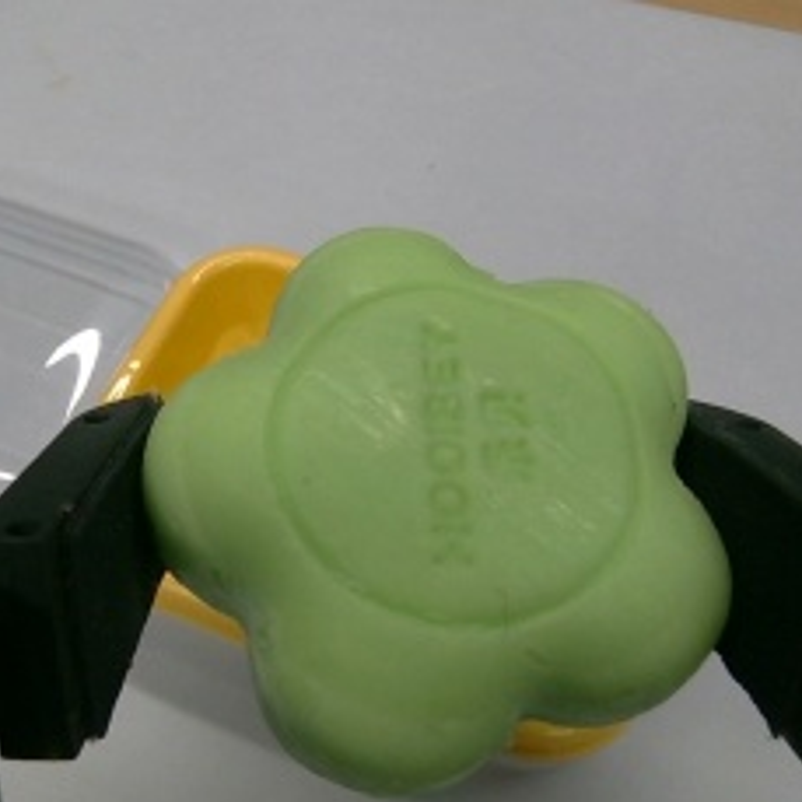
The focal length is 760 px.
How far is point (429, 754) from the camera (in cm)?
6.6
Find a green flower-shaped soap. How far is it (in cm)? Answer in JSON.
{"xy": [425, 509], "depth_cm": 7.1}
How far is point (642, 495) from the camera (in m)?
0.073
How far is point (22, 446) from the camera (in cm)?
21.1
